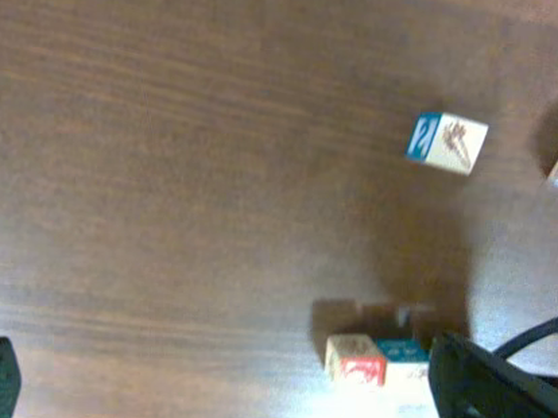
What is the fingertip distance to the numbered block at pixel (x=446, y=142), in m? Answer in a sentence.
The separation between the fingertips and the numbered block at pixel (x=446, y=142) measures 0.22 meters.
